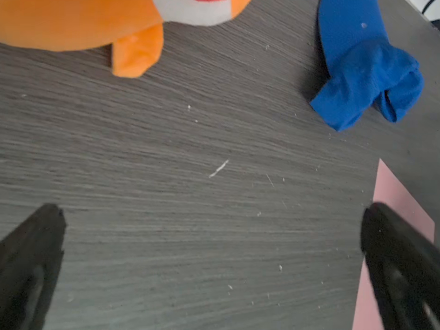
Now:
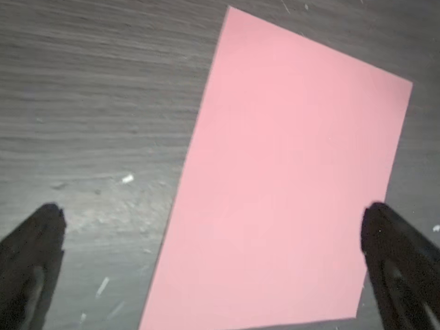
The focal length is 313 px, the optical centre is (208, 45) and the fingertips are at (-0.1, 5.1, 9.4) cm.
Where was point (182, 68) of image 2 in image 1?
[207, 242]
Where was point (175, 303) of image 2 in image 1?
out of view
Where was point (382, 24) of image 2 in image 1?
[330, 185]
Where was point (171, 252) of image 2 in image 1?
out of view
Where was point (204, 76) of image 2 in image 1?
[221, 246]
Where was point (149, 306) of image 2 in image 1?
out of view
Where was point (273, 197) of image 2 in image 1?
out of view
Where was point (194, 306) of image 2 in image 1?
out of view
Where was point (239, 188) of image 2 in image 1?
out of view
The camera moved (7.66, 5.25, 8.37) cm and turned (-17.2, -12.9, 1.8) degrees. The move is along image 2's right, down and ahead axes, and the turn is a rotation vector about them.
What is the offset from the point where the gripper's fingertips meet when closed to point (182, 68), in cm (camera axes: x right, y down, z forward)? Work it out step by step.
Same point in image 1: (207, 242)
Lens distortion: small
With the camera's turn undone = (207, 242) rotated by (17.2, 12.9, -1.8) degrees = (279, 131)
Shift in x = 279 - 182 = 97 px
Pixels from centre = 279 - 208 = 71 px
Depth = (focal length × move right - pixels from centre × move ahead) / shift = (313 × 7.66 - 71 × 8.37) / 97 = (2397.58 - 594.27) / 97 = 1803.31 / 97 = 18.6 cm
Right of the camera = (x - centre x) × depth / focal length = (182 - 208) × 18.6 / 313 = -1.5 cm
Down from the camera = (y - centre y) × depth / focal length = (68 - 45) × 18.6 / 313 = 1.4 cm
From the fingertips = (right, down, depth) - fingertips = (-1.5, 1.4, 18.6) - (-0.1, 5.1, 9.4) = (-1.4, -3.7, 9.2) cm
If I closed now, would that point be between the fingertips? no
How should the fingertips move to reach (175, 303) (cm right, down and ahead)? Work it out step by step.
Same point in image 1: out of view, so can't triangulate
Estimated depth ≈ 19.6 cm
Right of the camera ≈ -2.1 cm
Down from the camera ≈ 15.2 cm
From the fingertips = (right, down, depth) - fingertips = (-2.1, 15.2, 19.6) - (-0.1, 5.1, 9.4) = (-2.0, 10.1, 10.2) cm
If I closed now, would that point be between the fingertips? no
